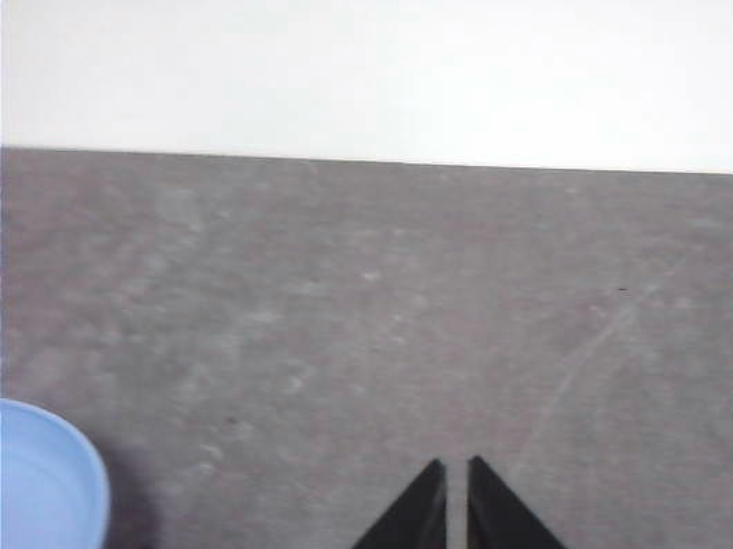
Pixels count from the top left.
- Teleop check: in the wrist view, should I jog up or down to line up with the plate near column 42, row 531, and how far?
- Down: 9.8 cm
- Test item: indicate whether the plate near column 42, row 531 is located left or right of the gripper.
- Left
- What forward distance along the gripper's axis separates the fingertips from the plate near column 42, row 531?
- 10.6 cm
